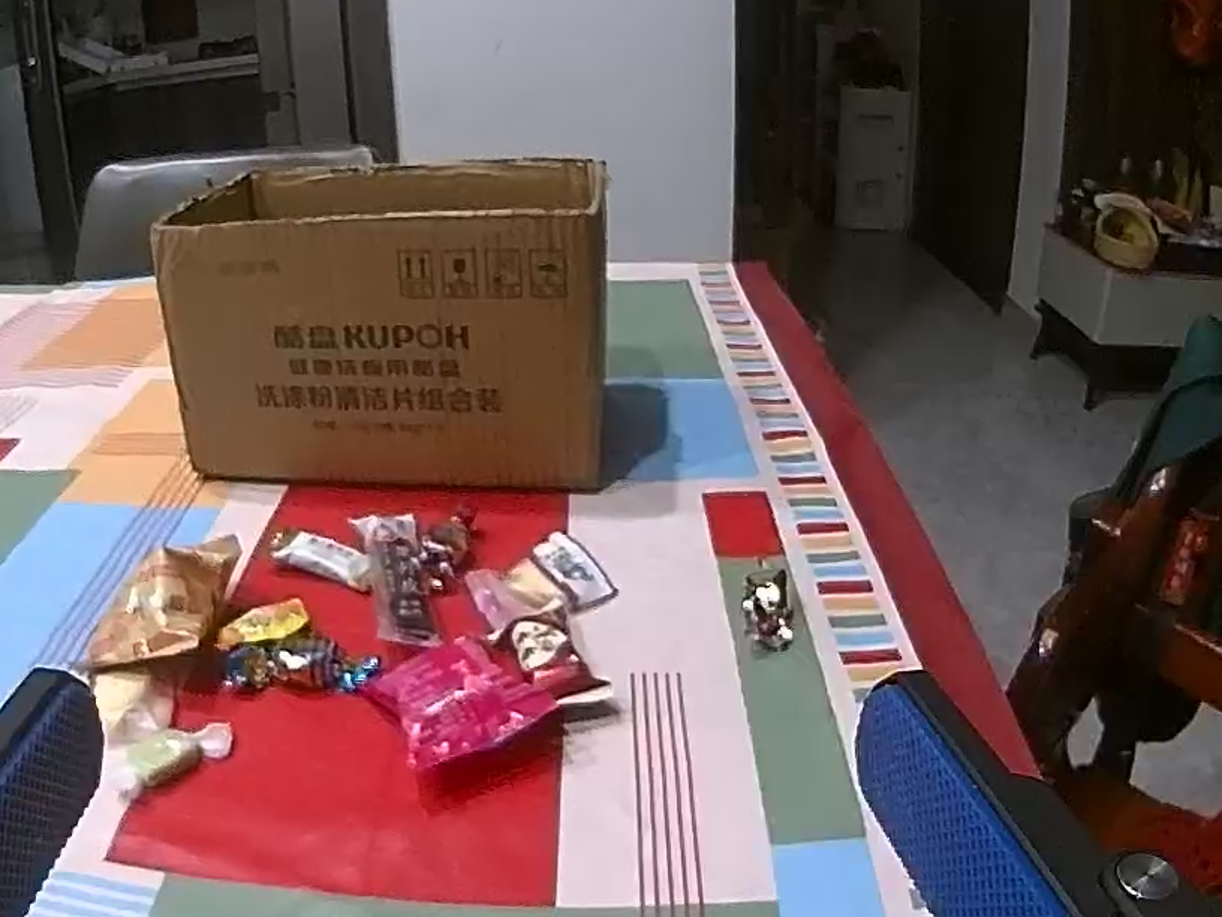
Operator: If an opening were sized for the brown cardboard box at (394, 324) but the pink packet at (453, 703) needed to pass through, would it be too wide or too narrow?
(A) too narrow
(B) too wide
Robot: B
Operator: True or false: the pink packet at (453, 703) is not smaller than the brown cardboard box at (394, 324) in real life?
(A) false
(B) true
Robot: A
Operator: Between saying the brown cardboard box at (394, 324) is on the photo's right and saying it is on the photo's left, which is the mistake, the first or the second?
(A) the first
(B) the second
Robot: A
Operator: If an object at the centre and the stray candy at (312, 555) were listed from right to left, would the stray candy at (312, 555) be listed after or before the centre object?
(A) before
(B) after
Robot: B
